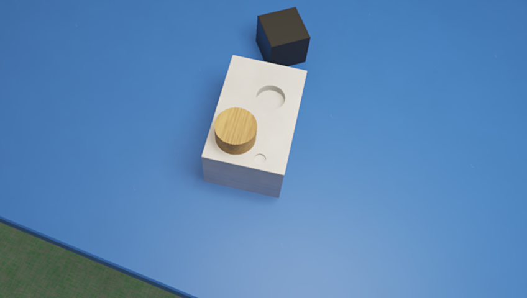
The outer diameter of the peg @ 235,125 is 4.3 centimeters.
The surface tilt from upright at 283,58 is 0°.
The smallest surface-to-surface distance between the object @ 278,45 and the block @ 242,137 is 3.4 centimeters.
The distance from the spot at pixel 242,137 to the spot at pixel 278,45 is 15.7 centimeters.
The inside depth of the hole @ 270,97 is 1.0 centimeters.
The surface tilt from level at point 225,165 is 89°.
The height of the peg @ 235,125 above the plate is 2.3 centimeters.
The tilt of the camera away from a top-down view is 27°.
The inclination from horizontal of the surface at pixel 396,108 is 0°.
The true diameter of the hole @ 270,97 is 3.2 centimeters.
